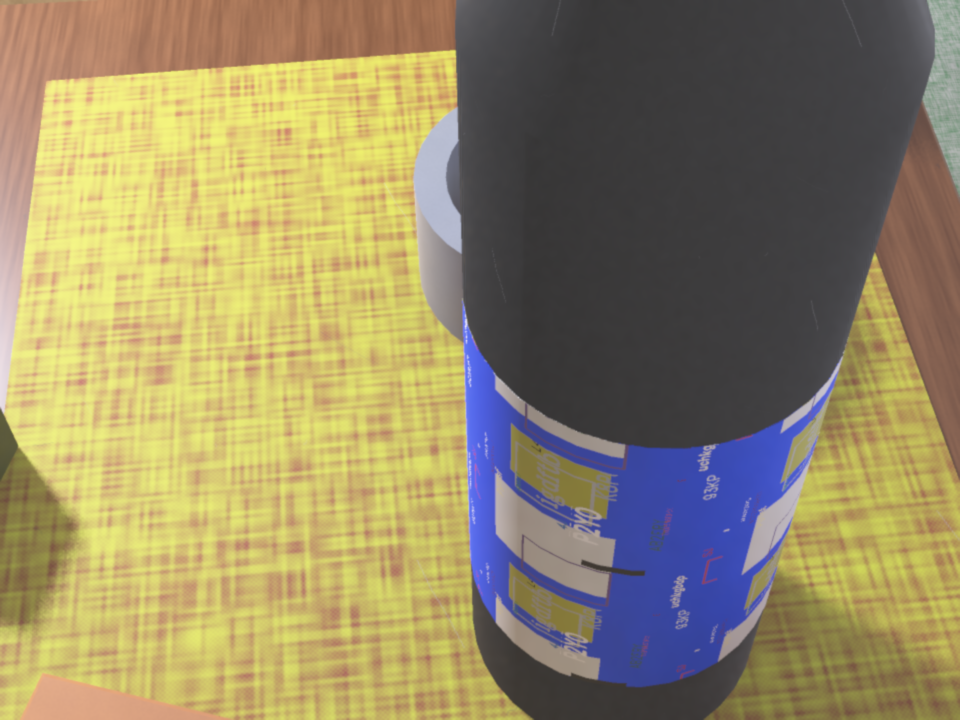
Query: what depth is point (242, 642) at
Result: The depth is 44.0 cm.
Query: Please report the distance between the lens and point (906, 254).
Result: About 53.8 cm from the camera.
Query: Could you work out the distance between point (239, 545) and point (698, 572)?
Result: Roughly 17.8 cm.
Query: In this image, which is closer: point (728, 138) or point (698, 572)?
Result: Point (728, 138), by the look of it.
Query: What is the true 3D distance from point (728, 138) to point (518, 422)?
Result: approx 9.9 cm
